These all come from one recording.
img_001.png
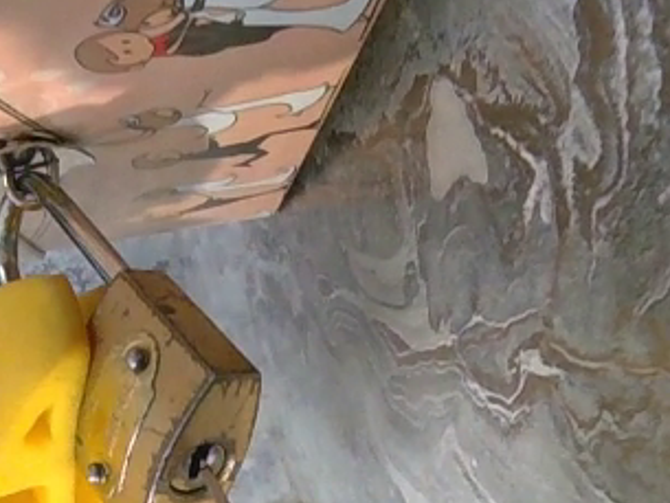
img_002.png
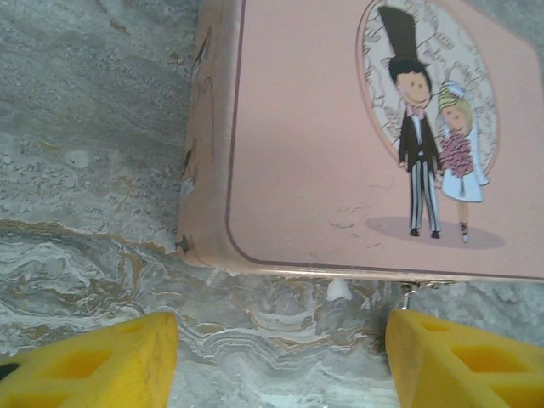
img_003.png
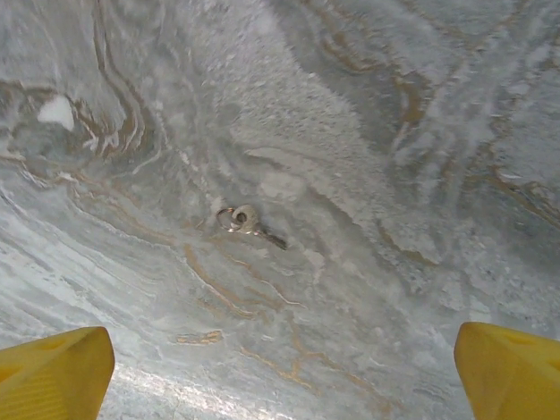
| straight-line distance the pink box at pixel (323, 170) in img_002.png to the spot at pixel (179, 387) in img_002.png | 14 centimetres. |
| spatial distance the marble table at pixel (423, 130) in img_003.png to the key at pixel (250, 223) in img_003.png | 11 centimetres. |
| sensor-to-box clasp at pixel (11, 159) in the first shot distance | 14 centimetres. |
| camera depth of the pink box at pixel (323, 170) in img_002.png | 14 centimetres. |
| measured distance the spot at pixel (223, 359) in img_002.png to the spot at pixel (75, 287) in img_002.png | 9 centimetres. |
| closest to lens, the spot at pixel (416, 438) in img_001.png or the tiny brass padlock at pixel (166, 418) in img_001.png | The tiny brass padlock at pixel (166, 418) in img_001.png. |
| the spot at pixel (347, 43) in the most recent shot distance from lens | 20 centimetres. |
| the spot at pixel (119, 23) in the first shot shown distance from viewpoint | 11 centimetres. |
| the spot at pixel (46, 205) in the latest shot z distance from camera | 19 centimetres. |
